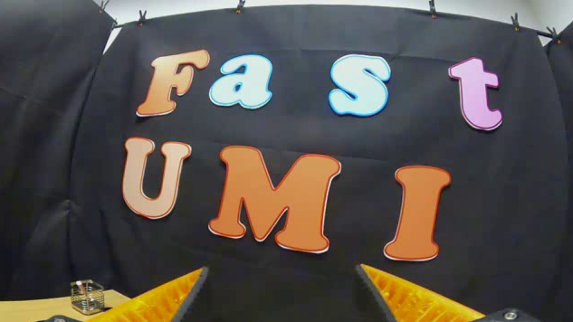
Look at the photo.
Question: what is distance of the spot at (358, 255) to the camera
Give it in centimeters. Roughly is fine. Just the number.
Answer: 71

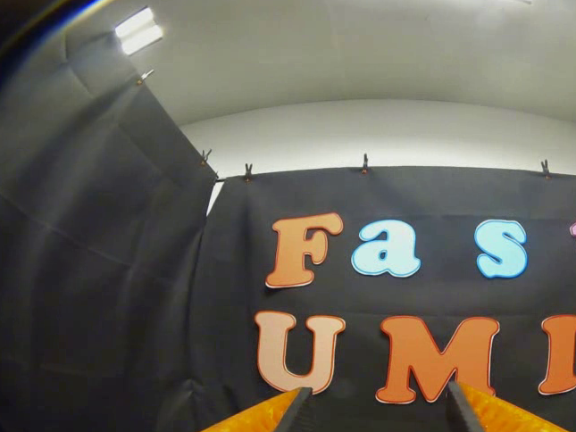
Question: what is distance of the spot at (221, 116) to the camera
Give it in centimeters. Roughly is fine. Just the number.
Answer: 284

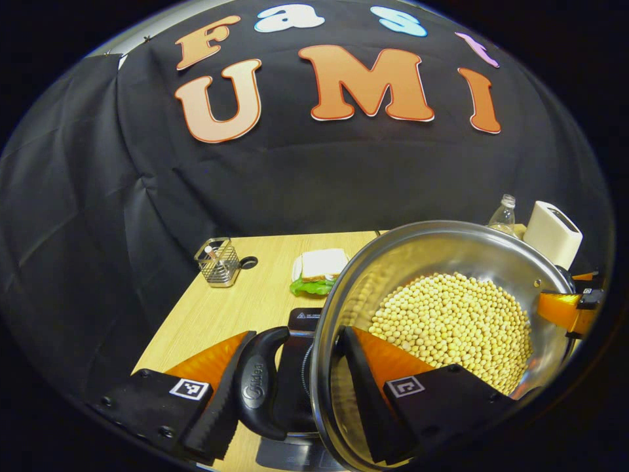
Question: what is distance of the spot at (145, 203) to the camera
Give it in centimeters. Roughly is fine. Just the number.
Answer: 56

